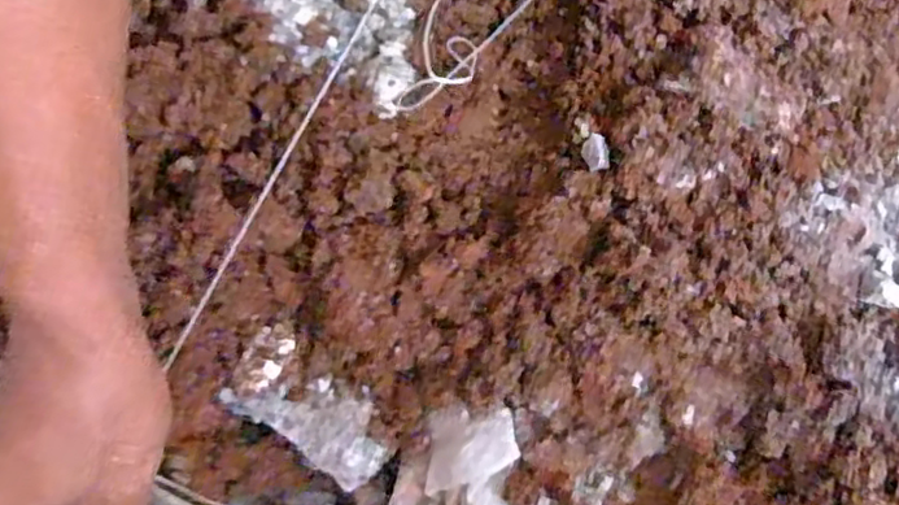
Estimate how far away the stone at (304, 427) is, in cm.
40.1
